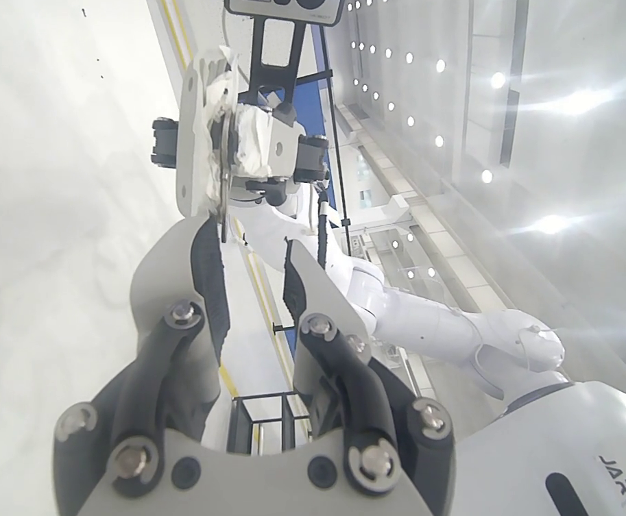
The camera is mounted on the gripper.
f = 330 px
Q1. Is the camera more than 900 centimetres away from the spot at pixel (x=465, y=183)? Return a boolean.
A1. False

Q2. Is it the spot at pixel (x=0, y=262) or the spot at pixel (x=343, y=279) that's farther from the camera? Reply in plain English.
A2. The spot at pixel (x=343, y=279) is further.

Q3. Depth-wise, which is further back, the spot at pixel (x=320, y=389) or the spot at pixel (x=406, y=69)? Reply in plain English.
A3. The spot at pixel (x=406, y=69) is the more distant one.

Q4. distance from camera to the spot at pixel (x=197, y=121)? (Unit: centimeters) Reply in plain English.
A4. It's 10.2 centimetres away.

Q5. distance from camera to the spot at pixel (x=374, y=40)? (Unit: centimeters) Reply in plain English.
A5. It's about 641.8 centimetres away.

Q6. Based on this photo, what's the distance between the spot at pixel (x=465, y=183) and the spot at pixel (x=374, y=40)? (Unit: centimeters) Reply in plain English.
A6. ~340.2 centimetres

